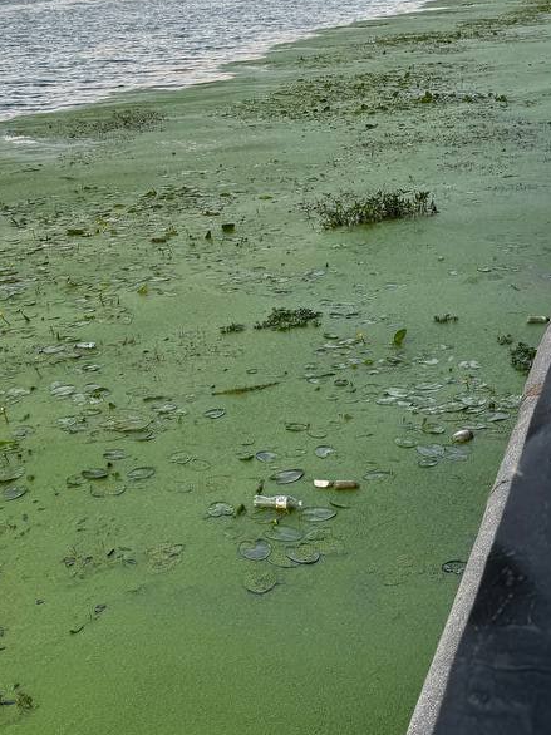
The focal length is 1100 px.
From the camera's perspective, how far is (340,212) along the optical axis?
12.6 meters

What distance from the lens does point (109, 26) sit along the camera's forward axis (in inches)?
2839

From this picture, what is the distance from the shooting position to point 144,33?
2424 inches

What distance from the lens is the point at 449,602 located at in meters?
5.15

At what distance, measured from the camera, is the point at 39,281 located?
1089 cm

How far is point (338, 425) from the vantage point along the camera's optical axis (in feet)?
23.1

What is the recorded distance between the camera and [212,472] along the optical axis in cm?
651

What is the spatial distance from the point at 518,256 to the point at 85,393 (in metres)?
4.73

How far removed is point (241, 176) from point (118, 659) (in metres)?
11.5

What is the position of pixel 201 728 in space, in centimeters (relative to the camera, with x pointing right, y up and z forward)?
(-30, -146, 440)

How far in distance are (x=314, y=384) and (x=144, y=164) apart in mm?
10441

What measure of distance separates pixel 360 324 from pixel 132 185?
7.71 metres

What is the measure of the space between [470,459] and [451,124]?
1323cm

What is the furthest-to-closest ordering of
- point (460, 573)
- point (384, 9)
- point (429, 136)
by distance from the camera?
point (384, 9)
point (429, 136)
point (460, 573)

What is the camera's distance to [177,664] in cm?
480

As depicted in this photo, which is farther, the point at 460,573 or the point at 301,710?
the point at 460,573

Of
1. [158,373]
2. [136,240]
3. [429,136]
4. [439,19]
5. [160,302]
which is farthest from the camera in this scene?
[439,19]

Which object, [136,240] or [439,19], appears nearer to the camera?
[136,240]

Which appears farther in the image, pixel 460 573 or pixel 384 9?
pixel 384 9

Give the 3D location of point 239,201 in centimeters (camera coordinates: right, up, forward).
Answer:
(-47, 211, 1396)

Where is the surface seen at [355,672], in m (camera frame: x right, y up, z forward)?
(0.34, -1.30, 4.67)

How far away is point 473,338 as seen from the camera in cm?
842

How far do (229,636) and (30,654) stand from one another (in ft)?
2.96
